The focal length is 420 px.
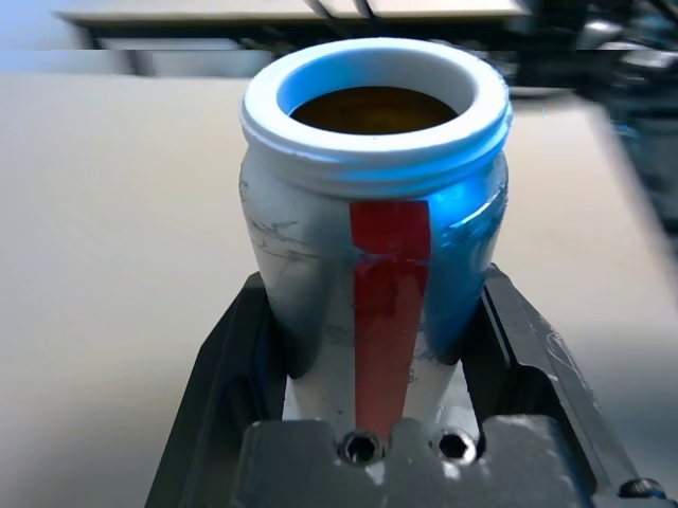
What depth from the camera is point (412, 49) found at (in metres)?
0.087

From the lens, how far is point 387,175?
0.214 ft

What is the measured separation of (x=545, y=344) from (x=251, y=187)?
2.71 inches

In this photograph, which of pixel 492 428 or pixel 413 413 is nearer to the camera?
pixel 492 428

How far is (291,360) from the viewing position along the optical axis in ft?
0.362

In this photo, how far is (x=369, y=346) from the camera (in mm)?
92

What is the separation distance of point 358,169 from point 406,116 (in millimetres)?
39

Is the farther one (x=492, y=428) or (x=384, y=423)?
(x=384, y=423)

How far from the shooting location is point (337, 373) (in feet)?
0.331

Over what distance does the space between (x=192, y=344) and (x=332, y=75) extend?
0.682ft

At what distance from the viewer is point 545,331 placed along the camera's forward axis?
91 millimetres

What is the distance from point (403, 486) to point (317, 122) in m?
0.074

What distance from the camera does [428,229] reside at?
0.073 m

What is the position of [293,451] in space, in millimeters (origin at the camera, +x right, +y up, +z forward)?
(-7, -32, 67)

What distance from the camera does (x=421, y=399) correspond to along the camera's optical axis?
4.44 inches

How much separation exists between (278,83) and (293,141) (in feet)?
0.072

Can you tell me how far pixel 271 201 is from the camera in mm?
76

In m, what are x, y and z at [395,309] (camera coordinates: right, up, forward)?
(0.011, -0.011, 0.083)

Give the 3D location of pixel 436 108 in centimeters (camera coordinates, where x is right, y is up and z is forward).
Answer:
(2.1, 3.2, 9.1)

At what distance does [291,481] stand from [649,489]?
0.177ft
